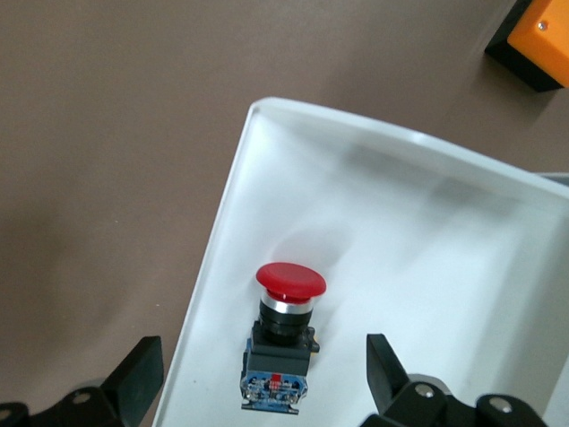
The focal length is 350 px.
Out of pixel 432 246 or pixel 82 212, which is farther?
pixel 82 212

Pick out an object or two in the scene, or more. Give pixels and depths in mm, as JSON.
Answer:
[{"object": "button", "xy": [280, 338], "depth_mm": 185}]

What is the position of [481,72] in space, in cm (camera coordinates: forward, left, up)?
(34.5, -19.8, 14.2)

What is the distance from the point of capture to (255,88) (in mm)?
335

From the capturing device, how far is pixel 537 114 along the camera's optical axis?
0.356 metres

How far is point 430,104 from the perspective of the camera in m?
0.348

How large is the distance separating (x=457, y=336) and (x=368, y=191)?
117 mm

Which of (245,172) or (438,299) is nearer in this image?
(245,172)

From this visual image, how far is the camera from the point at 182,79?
1.081ft

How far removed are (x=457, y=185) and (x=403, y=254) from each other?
0.175 feet

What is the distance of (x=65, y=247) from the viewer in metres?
0.349

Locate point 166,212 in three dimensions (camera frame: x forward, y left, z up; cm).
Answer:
(35.0, 11.9, 0.1)

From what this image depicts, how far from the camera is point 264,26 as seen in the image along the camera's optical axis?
32.6 centimetres

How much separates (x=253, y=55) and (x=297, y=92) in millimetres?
54

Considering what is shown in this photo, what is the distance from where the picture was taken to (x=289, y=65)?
0.334 metres

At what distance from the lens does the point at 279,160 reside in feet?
0.650

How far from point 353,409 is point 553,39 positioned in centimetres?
33.1

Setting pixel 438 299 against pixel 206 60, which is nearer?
pixel 438 299
